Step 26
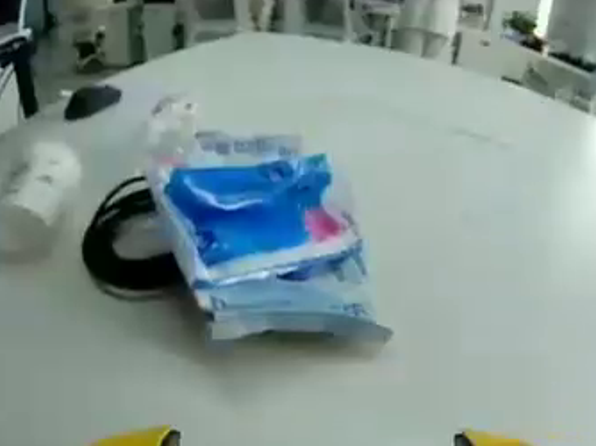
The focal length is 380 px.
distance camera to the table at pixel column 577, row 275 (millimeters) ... 268
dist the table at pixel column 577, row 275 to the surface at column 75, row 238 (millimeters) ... 431
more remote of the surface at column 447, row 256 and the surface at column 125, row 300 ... surface at column 447, row 256
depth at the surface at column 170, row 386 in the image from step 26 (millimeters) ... 178
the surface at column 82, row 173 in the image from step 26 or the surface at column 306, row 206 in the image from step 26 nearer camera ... surface at column 306, row 206 in the image from step 26
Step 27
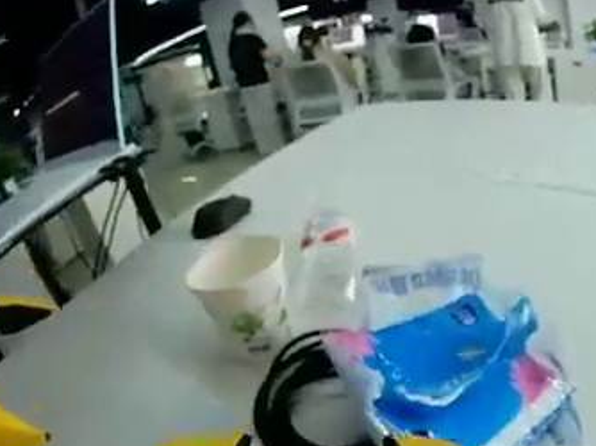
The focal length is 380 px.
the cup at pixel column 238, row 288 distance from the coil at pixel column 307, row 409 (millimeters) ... 95
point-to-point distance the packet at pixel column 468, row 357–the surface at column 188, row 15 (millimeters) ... 6095
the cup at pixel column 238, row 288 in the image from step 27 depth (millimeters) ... 243
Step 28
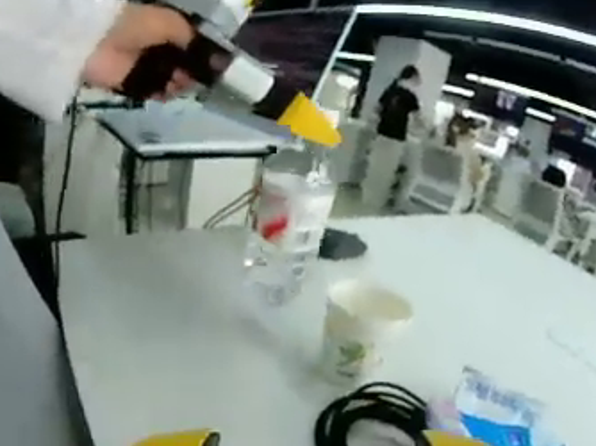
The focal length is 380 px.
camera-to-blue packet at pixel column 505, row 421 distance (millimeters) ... 260
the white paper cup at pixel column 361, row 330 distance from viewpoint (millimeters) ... 286
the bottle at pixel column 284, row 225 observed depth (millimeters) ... 305
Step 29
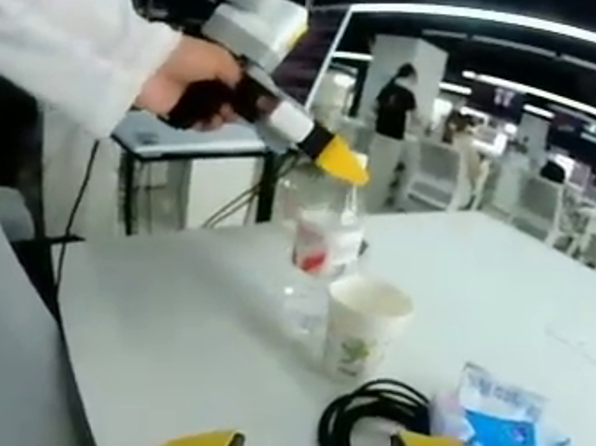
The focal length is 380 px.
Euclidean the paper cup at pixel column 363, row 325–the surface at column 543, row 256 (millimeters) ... 831
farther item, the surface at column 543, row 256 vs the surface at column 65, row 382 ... surface at column 543, row 256
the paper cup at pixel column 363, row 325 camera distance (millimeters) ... 284
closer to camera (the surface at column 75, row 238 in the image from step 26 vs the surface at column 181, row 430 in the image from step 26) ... surface at column 181, row 430 in the image from step 26
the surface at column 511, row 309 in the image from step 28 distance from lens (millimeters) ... 534
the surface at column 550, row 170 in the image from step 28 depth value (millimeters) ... 2256
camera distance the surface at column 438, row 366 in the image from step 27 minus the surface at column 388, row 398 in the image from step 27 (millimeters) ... 38
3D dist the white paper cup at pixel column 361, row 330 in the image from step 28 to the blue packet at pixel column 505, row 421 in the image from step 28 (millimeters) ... 161
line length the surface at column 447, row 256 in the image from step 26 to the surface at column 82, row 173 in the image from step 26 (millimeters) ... 358
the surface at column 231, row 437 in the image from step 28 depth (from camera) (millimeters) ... 239
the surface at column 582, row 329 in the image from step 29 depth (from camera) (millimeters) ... 494
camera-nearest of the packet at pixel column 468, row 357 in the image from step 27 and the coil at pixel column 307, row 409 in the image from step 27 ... packet
